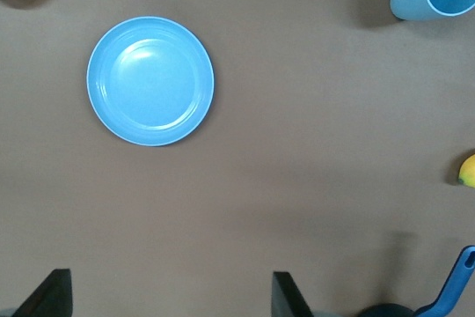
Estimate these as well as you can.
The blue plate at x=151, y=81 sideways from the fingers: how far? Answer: 5.9 cm to the left.
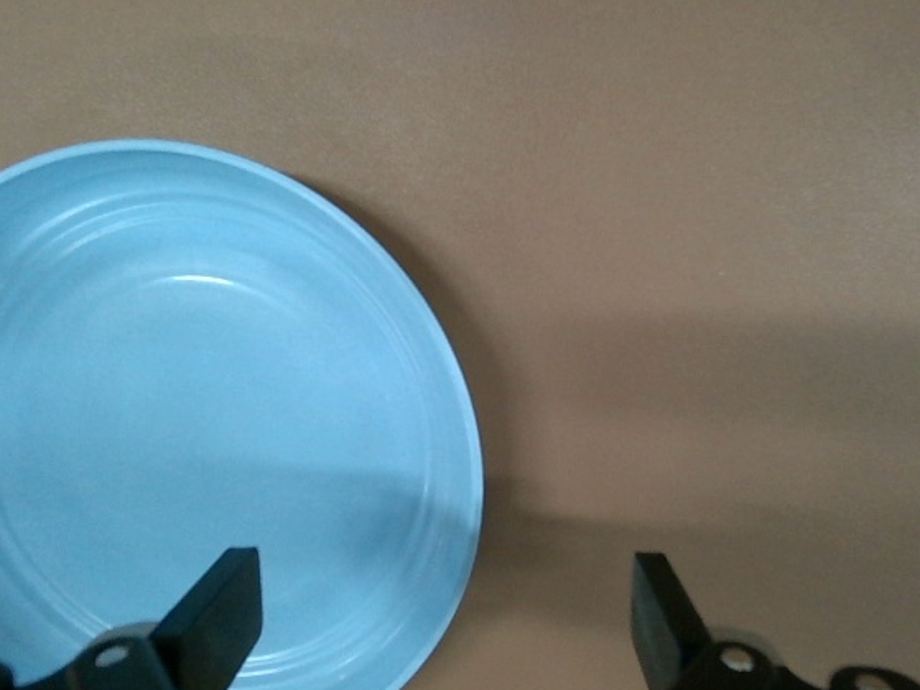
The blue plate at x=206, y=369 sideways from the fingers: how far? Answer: 8.3 cm to the left.
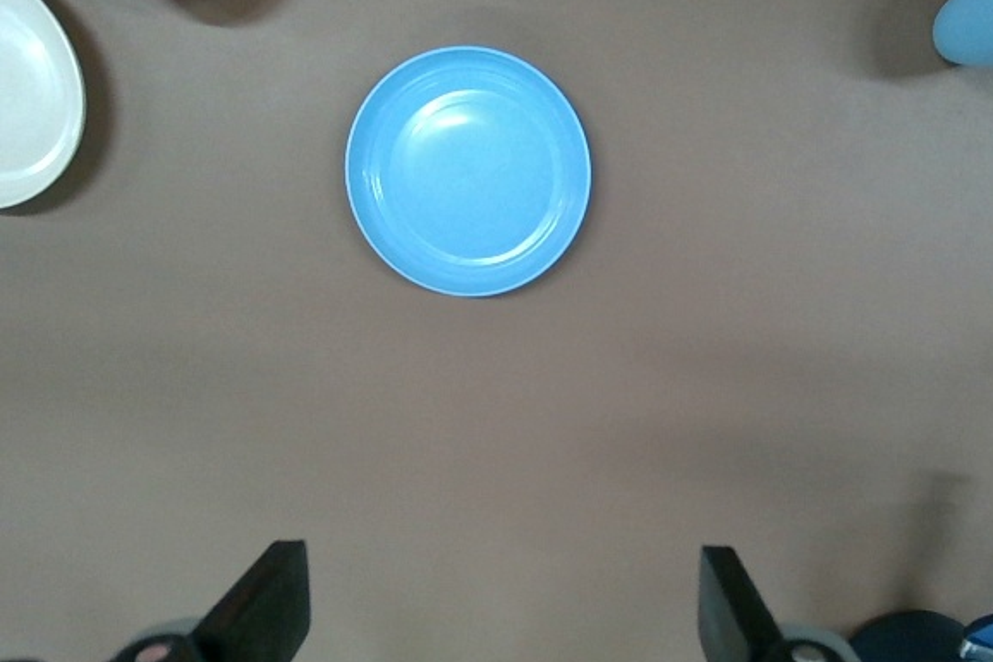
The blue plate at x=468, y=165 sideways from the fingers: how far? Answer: 5.7 cm to the left.
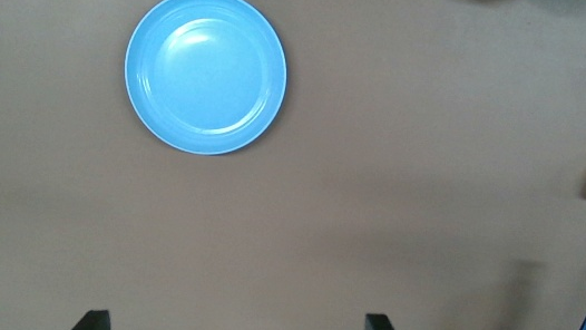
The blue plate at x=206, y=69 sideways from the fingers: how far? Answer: 6.6 cm to the left.
